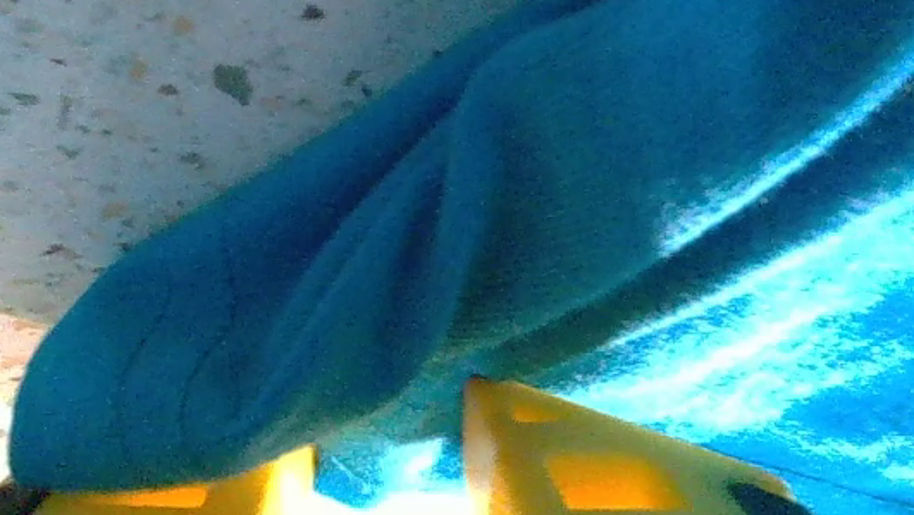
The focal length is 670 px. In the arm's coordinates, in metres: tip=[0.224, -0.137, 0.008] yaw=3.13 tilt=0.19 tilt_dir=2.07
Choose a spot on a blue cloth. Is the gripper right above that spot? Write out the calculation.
Blue cloth: at (630, 148)
Where the gripper would land: (386, 412)
Error right in the image ≈ 0.020 m
Error up in the image ≈ 0.050 m
Image right, in the arm's axes = (cos(yaw), sin(yaw)) = (cos(3.13), sin(3.13)) = (-1.000, 0.012)
Image up, in the arm's axes = (-sin(yaw), cos(yaw)) = (-0.012, -1.000)
Move = error right * image right + error up * image up = 0.020 * (-1.000, 0.012) + 0.050 * (-0.012, -1.000) = (-0.021, -0.050) m
Target = tip + move = (0.224, -0.137) + (-0.021, -0.050) = (0.203, -0.187) m
Distance to move = sqrt((-0.021)^2 + (-0.050)^2) = 0.054 m
Lined up (within 0.02 m)? 0.054 >= 0.02, so no
